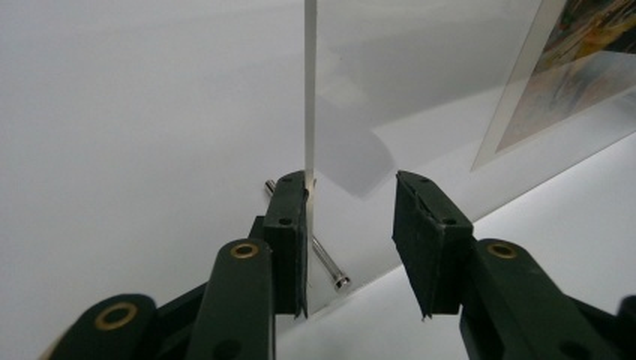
Find the distance between point (x=239, y=108) and the camera. Tell me briefly.
Looks like 208 mm.
depth of point (x=252, y=153)
Tell me briefly.
Around 188 mm.
Is point (x=372, y=320) less than 90 mm from the camera?
No
